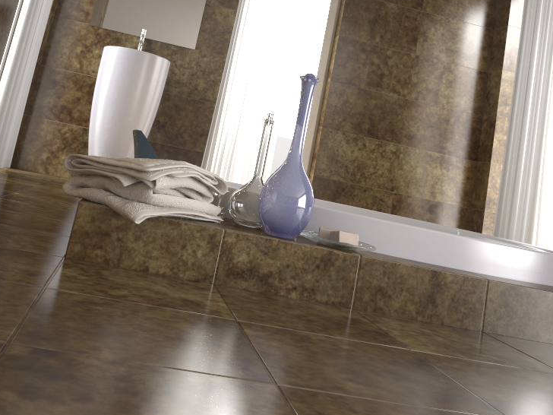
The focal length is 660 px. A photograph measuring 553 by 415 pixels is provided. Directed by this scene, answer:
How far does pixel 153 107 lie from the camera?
170 inches

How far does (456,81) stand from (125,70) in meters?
2.58

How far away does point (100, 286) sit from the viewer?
1278 mm

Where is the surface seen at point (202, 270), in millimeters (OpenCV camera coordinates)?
(-168, 135, 1567)

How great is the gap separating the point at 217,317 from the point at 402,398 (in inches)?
15.0

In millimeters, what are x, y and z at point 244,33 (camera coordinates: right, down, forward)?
(-239, -1265, 4723)

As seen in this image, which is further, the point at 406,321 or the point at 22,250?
the point at 406,321

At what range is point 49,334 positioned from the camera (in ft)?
3.01

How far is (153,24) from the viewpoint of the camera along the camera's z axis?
458 cm

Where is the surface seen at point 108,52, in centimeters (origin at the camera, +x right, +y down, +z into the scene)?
(-111, -100, 420)

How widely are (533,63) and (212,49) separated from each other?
228 cm

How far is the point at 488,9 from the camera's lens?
5.13 meters

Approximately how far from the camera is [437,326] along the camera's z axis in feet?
5.44

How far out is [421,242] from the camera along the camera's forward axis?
1820mm

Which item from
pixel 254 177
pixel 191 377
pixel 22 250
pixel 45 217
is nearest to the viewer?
pixel 191 377

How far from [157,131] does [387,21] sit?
6.39ft

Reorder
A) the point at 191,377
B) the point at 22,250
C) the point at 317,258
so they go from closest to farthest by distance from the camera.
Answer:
the point at 191,377 → the point at 22,250 → the point at 317,258

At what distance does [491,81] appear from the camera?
16.7 feet

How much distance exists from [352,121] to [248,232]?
3.49m

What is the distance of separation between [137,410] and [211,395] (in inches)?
4.6

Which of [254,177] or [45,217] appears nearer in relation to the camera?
[254,177]

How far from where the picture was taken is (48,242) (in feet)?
5.46
